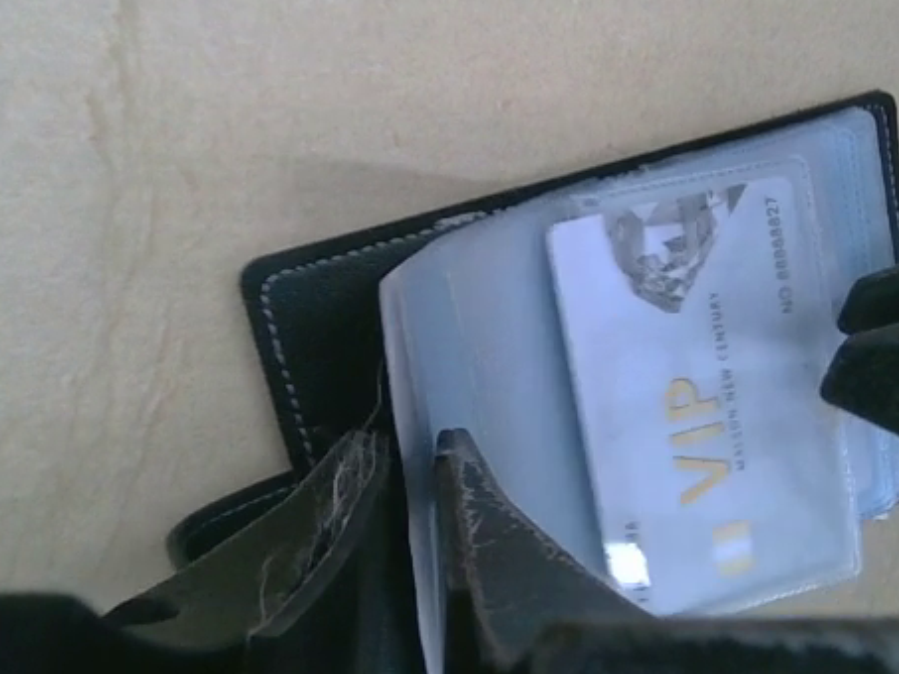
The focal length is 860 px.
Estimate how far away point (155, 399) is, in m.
0.155
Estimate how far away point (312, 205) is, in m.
0.161
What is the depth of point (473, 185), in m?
0.172
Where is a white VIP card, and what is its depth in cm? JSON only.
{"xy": [697, 302], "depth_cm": 18.8}
